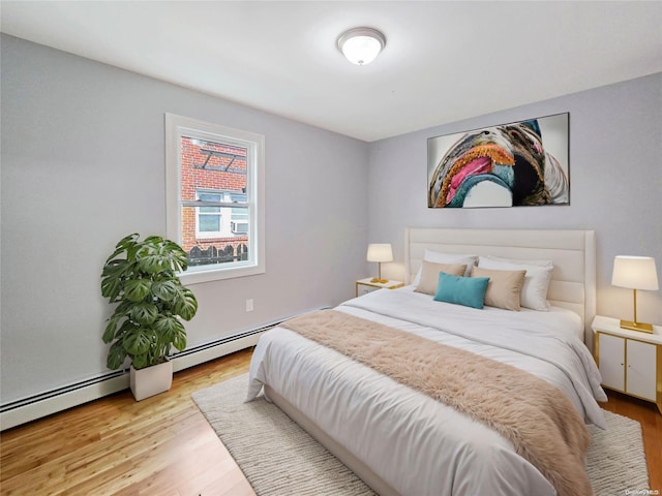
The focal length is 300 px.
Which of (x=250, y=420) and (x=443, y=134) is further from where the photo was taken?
(x=443, y=134)

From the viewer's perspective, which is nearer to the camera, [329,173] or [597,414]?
[597,414]

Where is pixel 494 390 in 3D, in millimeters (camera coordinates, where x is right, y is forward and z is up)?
(731, 1331, -634)

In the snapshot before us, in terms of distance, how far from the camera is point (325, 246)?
13.1 ft

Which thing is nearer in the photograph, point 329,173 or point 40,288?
point 40,288

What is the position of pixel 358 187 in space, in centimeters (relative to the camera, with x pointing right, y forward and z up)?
(41, 442, 90)

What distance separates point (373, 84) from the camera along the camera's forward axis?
8.52 feet

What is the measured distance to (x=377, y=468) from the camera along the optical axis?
1.37 meters

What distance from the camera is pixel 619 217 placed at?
8.42 feet

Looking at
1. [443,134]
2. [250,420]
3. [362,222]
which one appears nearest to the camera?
[250,420]

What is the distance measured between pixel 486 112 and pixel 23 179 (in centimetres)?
405

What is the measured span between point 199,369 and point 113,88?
8.11 feet

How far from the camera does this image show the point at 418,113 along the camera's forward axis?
3271mm

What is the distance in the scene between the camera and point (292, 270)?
3.63m

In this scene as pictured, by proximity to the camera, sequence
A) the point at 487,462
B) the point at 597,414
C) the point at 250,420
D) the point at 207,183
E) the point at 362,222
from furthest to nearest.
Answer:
the point at 362,222 → the point at 207,183 → the point at 250,420 → the point at 597,414 → the point at 487,462

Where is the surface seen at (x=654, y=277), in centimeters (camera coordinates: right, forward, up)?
(238, 220, -22)

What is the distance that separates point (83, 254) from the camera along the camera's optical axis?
223 centimetres

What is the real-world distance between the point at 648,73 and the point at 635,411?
261 cm

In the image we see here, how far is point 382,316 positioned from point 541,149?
7.55 feet

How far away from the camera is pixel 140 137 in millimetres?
2467

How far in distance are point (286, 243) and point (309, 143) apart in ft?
4.27

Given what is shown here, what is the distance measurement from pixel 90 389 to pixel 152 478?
1.10 m

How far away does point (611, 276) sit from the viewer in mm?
2594
